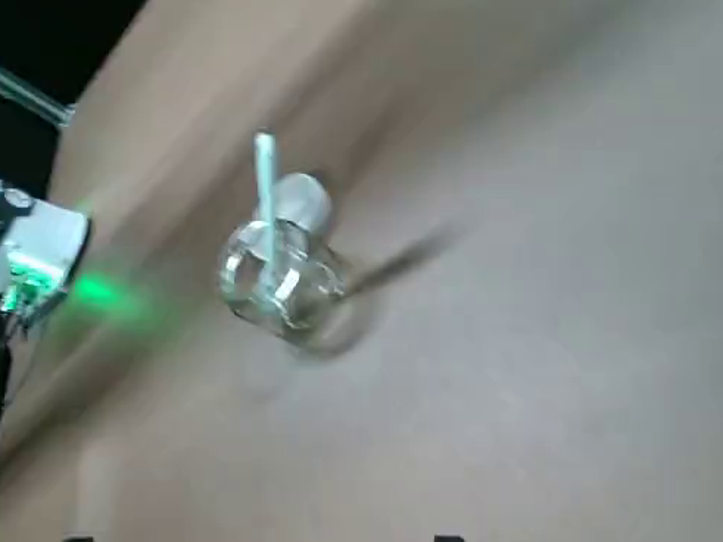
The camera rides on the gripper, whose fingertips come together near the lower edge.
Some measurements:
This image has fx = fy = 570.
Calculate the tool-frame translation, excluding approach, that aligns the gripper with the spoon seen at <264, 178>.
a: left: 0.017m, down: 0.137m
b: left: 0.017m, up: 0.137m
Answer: b: left: 0.017m, up: 0.137m
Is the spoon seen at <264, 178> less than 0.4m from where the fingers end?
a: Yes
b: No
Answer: a: Yes
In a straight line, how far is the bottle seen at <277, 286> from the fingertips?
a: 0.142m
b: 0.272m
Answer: b: 0.272m
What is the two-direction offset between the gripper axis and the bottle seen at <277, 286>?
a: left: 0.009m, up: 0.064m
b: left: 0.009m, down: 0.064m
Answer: a: left: 0.009m, up: 0.064m
